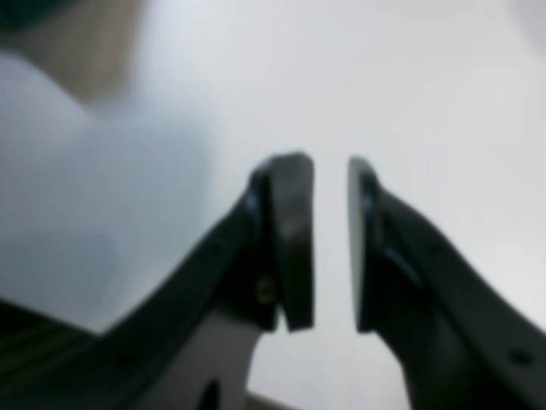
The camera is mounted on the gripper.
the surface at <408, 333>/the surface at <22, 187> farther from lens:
The surface at <22, 187>.
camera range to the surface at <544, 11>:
19 centimetres.
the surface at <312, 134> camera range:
20 centimetres.
